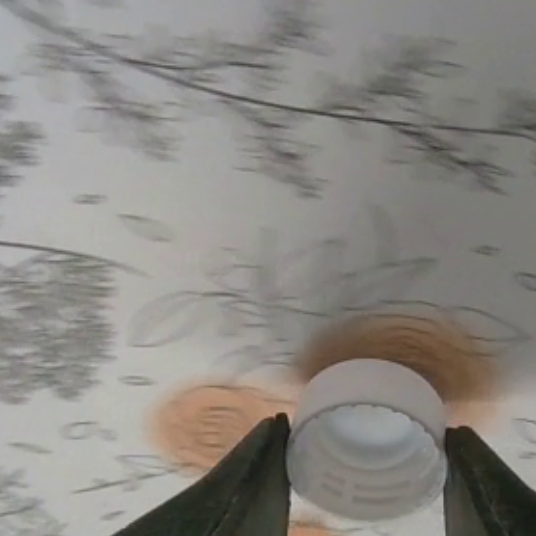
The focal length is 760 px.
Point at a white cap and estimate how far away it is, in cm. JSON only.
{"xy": [365, 450], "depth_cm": 15.1}
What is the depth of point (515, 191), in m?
0.13
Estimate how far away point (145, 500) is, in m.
0.18
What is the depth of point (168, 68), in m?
0.12
